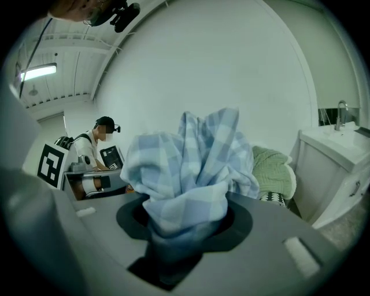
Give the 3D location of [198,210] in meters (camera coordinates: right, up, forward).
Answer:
(0.010, -0.054, 0.062)

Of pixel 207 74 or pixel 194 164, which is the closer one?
pixel 194 164

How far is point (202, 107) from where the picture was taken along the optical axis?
687 millimetres

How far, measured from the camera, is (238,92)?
52.5cm

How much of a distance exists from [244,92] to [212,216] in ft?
2.448

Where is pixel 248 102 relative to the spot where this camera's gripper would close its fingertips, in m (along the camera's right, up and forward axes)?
(0.463, 0.366, 0.408)

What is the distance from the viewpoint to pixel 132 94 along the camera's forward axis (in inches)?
39.20

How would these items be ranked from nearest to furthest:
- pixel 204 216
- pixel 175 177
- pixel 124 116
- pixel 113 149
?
pixel 204 216 < pixel 175 177 < pixel 124 116 < pixel 113 149

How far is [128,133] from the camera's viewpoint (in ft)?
4.214

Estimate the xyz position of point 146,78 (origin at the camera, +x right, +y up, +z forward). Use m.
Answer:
(-0.468, 0.791, 0.822)

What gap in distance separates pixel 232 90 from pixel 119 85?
5.363ft

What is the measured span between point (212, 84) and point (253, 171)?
0.702 metres

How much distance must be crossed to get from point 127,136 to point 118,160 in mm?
867

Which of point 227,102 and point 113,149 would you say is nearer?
point 227,102

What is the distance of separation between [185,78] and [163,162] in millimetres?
841

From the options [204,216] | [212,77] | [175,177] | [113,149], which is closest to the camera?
[204,216]

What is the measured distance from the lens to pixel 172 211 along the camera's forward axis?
0.208 feet

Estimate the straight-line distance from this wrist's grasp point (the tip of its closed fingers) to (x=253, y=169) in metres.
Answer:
0.616

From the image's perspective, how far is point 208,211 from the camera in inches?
2.40

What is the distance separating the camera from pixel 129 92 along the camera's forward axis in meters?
1.003

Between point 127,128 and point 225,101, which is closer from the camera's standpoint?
point 225,101

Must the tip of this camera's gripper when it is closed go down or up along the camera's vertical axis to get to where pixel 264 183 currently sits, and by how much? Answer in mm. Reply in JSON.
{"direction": "down", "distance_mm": 163}

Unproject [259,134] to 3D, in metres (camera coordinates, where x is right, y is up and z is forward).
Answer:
(0.554, 0.086, 0.543)

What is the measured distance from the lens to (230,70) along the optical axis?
19.24 inches

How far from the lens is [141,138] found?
0.078m

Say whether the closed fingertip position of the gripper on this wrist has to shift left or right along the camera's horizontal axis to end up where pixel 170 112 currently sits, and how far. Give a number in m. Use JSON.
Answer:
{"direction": "left", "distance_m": 0.149}
